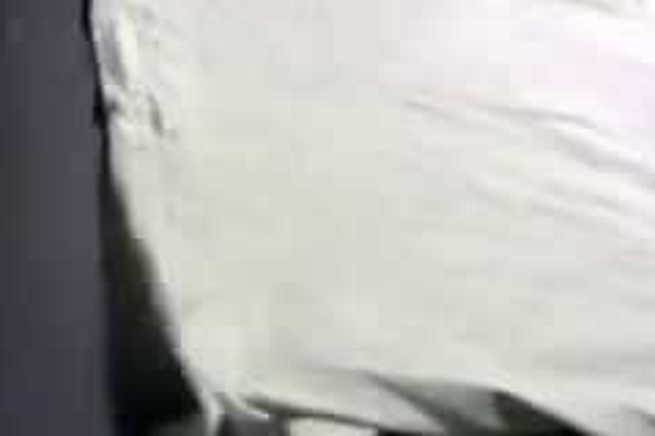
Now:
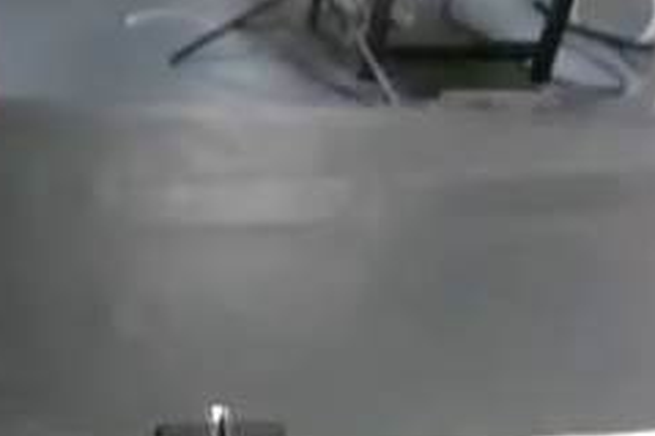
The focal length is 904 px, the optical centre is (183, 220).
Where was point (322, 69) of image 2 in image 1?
out of view
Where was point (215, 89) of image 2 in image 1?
out of view
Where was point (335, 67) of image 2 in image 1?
out of view
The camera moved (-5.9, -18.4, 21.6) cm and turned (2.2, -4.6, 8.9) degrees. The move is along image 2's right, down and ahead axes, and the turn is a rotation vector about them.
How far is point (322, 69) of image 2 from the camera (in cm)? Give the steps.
Same point in image 1: out of view, so can't triangulate
Estimated depth ≈ 234.7 cm
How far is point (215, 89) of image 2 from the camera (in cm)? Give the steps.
Same point in image 1: out of view, so can't triangulate
Estimated depth ≈ 222.3 cm
